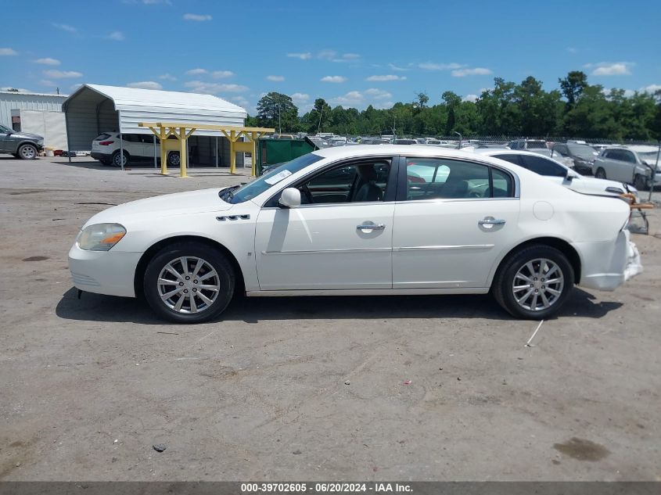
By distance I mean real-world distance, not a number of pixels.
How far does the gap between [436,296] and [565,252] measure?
1.41 meters

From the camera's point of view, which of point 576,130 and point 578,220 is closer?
point 578,220

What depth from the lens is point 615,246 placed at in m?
5.50

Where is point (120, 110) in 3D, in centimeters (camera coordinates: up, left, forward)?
(629, 963, 2659)

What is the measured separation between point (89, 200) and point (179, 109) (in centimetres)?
1600

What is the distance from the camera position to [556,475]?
3.15 metres

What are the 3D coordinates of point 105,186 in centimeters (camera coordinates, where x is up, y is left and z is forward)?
(198, 729, 1880)

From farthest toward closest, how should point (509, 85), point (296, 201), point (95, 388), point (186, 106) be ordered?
point (509, 85)
point (186, 106)
point (296, 201)
point (95, 388)

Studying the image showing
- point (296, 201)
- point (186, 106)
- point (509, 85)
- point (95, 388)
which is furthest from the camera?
point (509, 85)

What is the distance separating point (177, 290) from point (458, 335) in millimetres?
2541

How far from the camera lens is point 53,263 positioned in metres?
7.54

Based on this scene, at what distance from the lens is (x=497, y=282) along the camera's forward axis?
18.0ft

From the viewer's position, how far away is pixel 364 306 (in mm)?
5902

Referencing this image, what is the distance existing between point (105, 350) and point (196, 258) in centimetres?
109

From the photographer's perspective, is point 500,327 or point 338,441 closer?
point 338,441

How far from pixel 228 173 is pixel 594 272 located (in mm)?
23567

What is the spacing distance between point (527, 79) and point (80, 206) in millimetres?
65490

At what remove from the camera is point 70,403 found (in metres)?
3.80

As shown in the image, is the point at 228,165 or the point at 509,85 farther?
the point at 509,85

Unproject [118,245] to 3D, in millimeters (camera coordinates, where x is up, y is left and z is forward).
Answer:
(14, 1890, 5160)

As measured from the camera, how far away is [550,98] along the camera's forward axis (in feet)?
204

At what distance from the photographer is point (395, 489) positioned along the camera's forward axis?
300cm

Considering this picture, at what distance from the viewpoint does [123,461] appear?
125 inches
